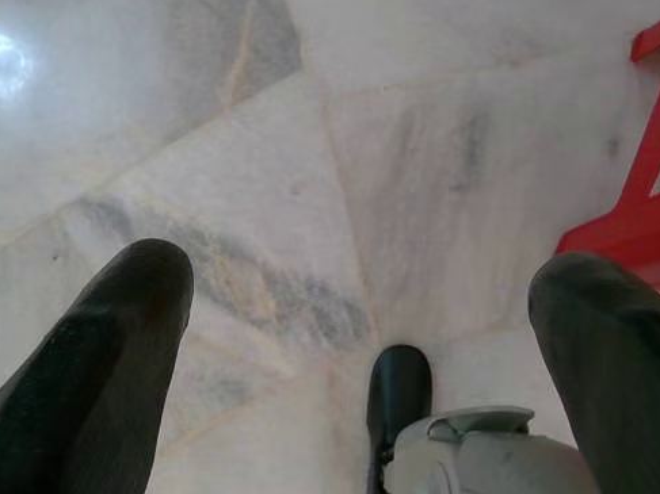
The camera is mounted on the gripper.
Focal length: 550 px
Locate the marble floor and estimate the distance from the camera (metres).

(332,108), 0.67 metres

What's the camera's distance to point (504,83)? No need to be exact.

Approx. 0.67 metres.

